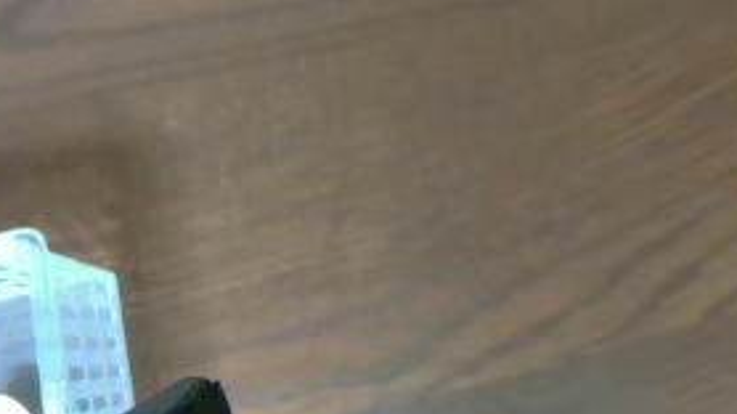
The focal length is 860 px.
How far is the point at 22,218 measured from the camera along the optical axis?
495 millimetres

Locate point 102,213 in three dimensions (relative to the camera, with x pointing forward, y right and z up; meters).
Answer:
(0.488, -0.134, -0.002)

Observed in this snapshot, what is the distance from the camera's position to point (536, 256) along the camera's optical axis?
1.452 feet

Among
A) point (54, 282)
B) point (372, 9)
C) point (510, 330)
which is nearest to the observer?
point (54, 282)

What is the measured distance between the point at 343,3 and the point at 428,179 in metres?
0.110

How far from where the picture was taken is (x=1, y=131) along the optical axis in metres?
0.505

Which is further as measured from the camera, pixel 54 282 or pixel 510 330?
pixel 510 330

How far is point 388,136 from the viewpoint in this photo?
466 millimetres

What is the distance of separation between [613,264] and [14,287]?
29.6 centimetres

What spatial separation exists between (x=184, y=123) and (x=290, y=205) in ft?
0.243

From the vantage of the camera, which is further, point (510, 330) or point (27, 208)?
point (27, 208)

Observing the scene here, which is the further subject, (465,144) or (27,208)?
(27,208)

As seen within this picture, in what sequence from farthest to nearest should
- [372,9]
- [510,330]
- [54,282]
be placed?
[372,9]
[510,330]
[54,282]

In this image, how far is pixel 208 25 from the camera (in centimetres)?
49.4

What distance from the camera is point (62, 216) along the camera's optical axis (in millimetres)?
492

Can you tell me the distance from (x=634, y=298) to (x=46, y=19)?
354 millimetres

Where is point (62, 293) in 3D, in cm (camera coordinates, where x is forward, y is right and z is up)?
(41.7, -13.0, -3.6)

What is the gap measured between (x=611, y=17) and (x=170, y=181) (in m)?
0.251

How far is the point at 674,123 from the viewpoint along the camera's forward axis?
43.8cm

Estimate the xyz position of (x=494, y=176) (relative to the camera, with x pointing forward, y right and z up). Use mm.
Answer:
(453, 67, 16)

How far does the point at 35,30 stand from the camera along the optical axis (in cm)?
51.1

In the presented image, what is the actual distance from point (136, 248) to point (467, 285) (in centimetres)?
17.2

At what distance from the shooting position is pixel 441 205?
455mm
